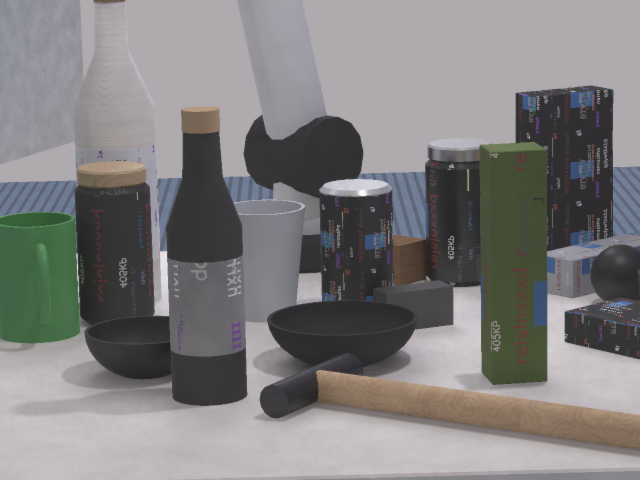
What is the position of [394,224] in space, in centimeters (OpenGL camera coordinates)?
(19.4, 4.0, -579.0)

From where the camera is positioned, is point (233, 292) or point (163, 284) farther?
point (163, 284)

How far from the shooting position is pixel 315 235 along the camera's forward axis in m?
2.227

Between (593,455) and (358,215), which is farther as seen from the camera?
(358,215)

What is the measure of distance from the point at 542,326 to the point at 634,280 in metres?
0.256

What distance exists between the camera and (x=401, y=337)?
1835mm

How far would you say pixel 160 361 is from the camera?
5.936ft

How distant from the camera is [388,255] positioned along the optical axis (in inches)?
78.94

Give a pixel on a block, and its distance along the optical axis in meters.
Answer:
(422, 301), 1.977 meters

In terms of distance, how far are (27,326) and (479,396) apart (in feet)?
1.568

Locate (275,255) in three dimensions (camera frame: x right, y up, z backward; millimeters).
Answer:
(-40, -14, -2000)

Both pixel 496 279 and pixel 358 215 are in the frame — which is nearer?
pixel 496 279

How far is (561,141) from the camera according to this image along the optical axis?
219.1 centimetres

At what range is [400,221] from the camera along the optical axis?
5828mm

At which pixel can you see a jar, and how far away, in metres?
(114, 241), 1.991 metres

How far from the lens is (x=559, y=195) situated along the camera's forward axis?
2.201 metres

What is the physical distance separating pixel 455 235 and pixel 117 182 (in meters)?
0.345

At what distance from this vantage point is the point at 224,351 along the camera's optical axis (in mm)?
1745

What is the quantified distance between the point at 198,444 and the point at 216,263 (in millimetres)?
156
